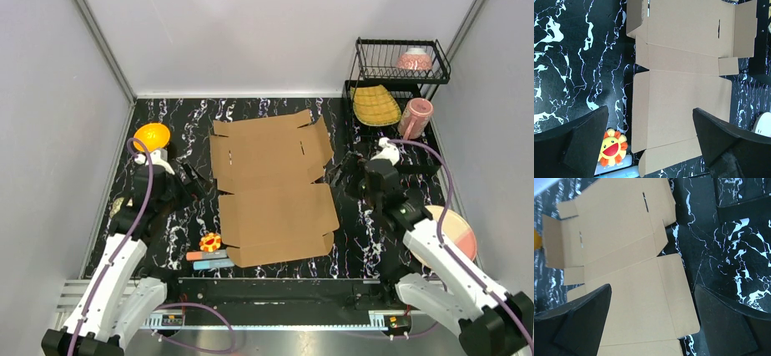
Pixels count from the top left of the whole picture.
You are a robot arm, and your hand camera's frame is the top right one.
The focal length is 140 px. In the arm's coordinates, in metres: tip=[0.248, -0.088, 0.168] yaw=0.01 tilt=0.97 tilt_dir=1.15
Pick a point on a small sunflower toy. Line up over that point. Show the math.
Small sunflower toy: at (612, 147)
Spot straight below the gripper: (609, 98)
Gap right in the picture ≈ 0.001 m
Gap up in the picture ≈ -0.092 m
Picture right, in the arm's axes = (cos(yaw), sin(yaw)) = (cos(0.01), sin(0.01)) = (1.000, 0.010)
Picture up, in the arm's axes = (-sin(yaw), cos(yaw)) = (-0.010, 1.000)
Move = gap right * picture right + gap up * picture up = 0.001 * (1.000, 0.010) + (-0.092) * (-0.010, 1.000) = (0.002, -0.092) m
Goal = tip + move = (0.248, -0.088) + (0.002, -0.092) = (0.250, -0.180) m
Distance to move = sqrt(0.002^2 + (-0.092)^2) = 0.092 m
Lined up before moving (within 0.02 m)? 0.092 >= 0.02, so no
